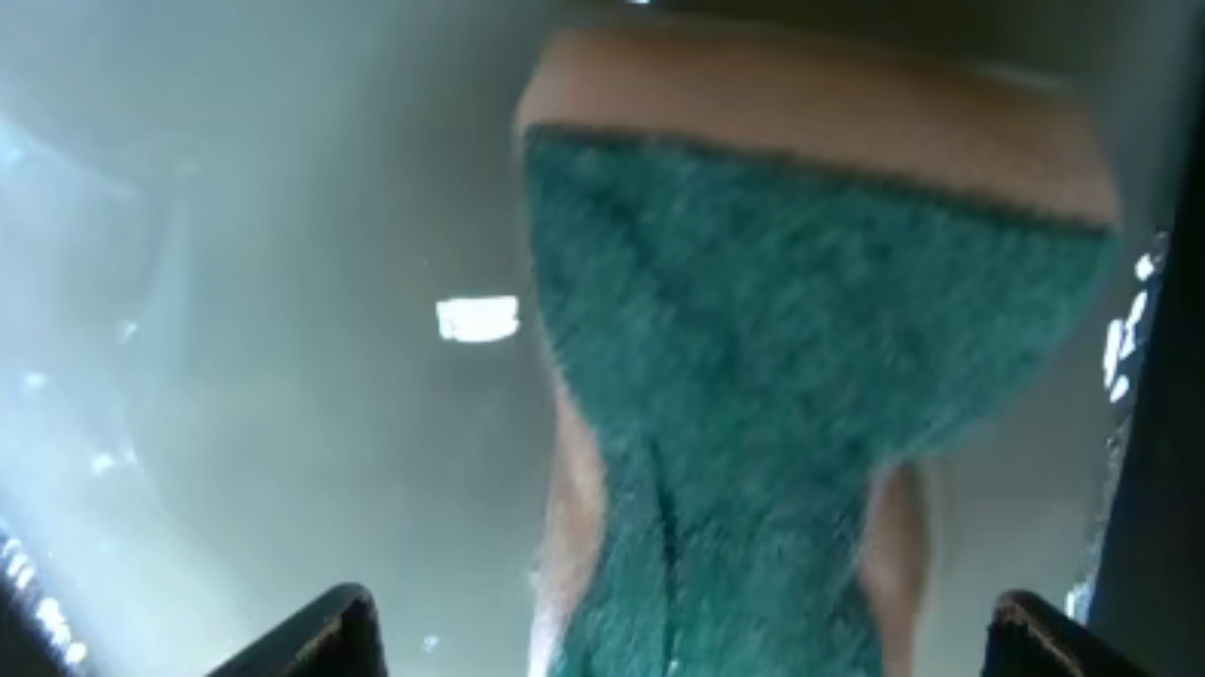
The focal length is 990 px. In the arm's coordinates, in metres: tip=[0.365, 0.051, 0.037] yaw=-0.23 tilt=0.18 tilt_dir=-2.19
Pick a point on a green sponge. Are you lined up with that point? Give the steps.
Green sponge: pixel (803, 312)
Where the gripper would land: (684, 549)
Error right in the image ≈ 0.010 m
Error up in the image ≈ 0.031 m
Image right, in the arm's axes = (cos(yaw), sin(yaw)) = (cos(-0.23), sin(-0.23)) = (0.974, -0.228)
Image up, in the arm's axes = (-sin(yaw), cos(yaw)) = (0.228, 0.974)
Move = error right * image right + error up * image up = 0.010 * (0.974, -0.228) + 0.031 * (0.228, 0.974) = (0.017, 0.028) m
Target = tip + move = (0.365, 0.051) + (0.017, 0.028) = (0.382, 0.079) m
Length of the move = sqrt(0.017^2 + 0.028^2) = 0.033 m
Lined up (within 0.02 m)? 0.033 >= 0.02, so no
